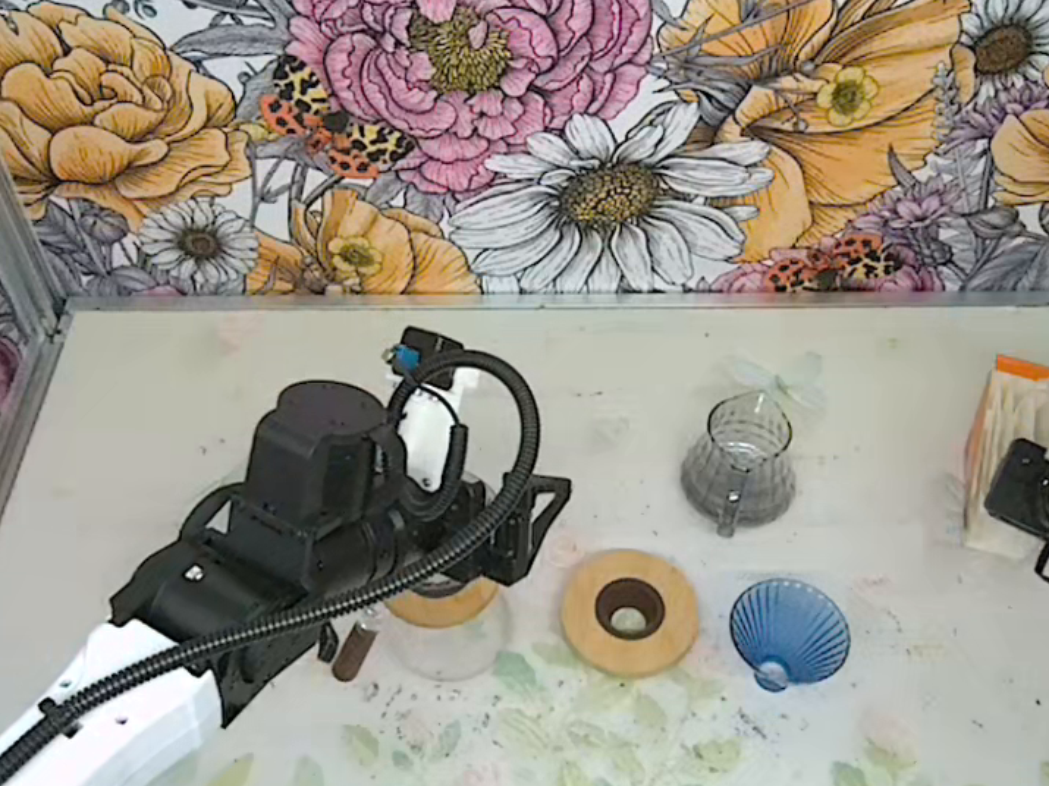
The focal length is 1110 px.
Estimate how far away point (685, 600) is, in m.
0.980
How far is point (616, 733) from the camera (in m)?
0.923
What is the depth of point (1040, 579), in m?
0.850
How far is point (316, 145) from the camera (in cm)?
112.6
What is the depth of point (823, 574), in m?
1.038
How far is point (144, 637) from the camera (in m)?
0.524
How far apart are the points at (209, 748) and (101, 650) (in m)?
0.438
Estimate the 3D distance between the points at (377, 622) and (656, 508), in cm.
31.5
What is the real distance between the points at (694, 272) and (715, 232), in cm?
6.3
